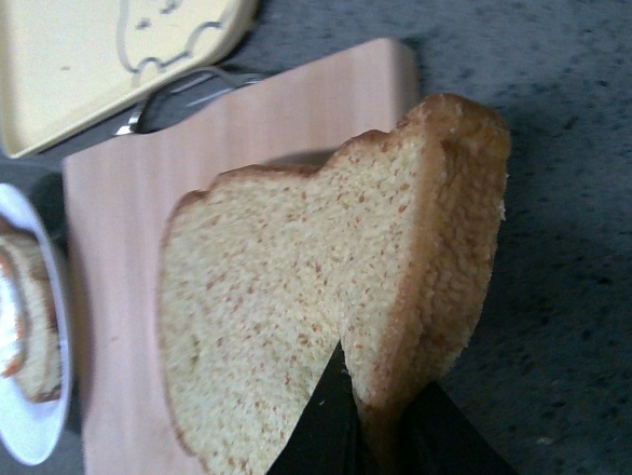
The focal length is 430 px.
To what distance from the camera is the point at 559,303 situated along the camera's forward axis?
111 millimetres

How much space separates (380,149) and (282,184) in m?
0.043

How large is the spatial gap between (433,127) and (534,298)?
6.7 centimetres

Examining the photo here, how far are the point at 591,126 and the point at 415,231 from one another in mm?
67

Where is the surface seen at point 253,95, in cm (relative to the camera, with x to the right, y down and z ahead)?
(-2.2, -5.0, 15.4)

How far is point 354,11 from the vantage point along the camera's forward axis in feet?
0.478

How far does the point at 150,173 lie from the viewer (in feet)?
0.667

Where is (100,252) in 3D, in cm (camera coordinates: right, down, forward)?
(-12.1, 0.8, 24.1)

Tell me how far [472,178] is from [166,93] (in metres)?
0.183

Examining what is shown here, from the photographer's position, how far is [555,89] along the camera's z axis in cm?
10.9

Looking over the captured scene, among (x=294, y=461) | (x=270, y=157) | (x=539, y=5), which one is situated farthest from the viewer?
(x=270, y=157)

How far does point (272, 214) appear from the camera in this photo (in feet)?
0.419

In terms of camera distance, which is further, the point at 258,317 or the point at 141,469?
the point at 141,469

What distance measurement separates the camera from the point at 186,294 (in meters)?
0.164

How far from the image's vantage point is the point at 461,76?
0.404 ft

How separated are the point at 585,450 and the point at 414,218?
0.284 feet

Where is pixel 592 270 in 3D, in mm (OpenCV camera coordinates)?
(70, 8, 106)

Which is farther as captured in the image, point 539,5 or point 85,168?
point 85,168

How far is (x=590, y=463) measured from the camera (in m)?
0.107

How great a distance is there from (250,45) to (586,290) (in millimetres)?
149

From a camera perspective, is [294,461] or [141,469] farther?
[141,469]

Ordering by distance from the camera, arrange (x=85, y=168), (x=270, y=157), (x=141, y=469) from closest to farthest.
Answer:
(x=270, y=157) → (x=141, y=469) → (x=85, y=168)

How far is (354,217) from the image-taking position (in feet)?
0.310
